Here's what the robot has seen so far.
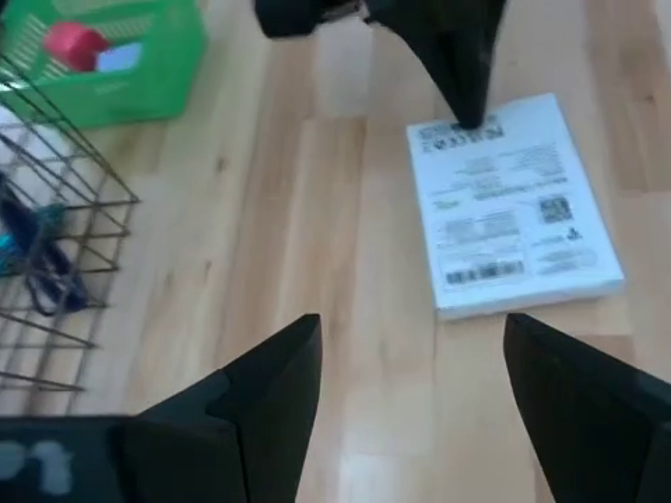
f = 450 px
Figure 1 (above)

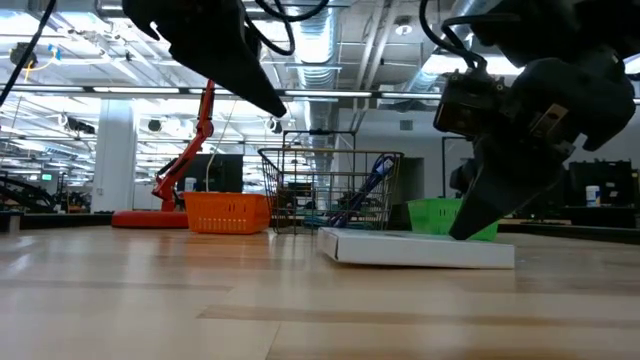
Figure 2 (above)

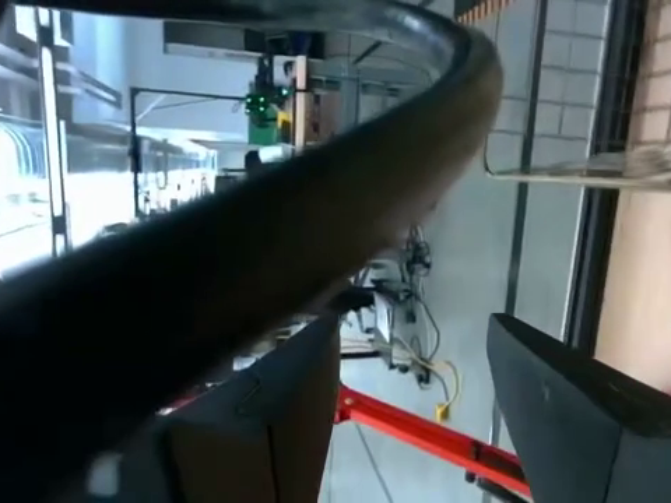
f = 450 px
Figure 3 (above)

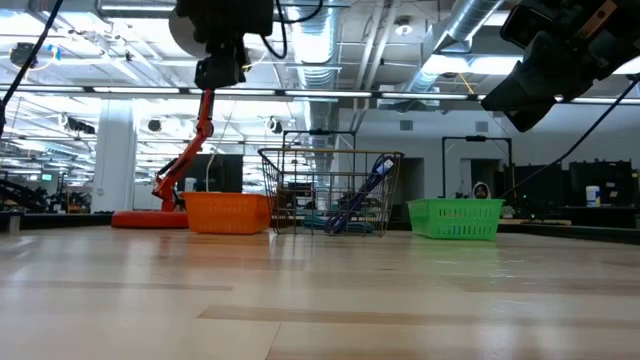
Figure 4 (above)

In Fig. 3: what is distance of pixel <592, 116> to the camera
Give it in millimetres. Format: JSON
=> {"answer_mm": 369}
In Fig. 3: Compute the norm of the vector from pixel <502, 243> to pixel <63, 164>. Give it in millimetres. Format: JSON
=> {"answer_mm": 3062}
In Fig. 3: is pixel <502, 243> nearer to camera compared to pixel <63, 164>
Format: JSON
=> {"answer": true}
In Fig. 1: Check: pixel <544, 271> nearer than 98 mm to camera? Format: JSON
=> {"answer": false}
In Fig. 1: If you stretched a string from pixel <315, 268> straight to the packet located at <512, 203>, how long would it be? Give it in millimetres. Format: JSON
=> {"answer_mm": 117}
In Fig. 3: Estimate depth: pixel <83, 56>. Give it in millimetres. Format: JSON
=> {"answer_mm": 3449}
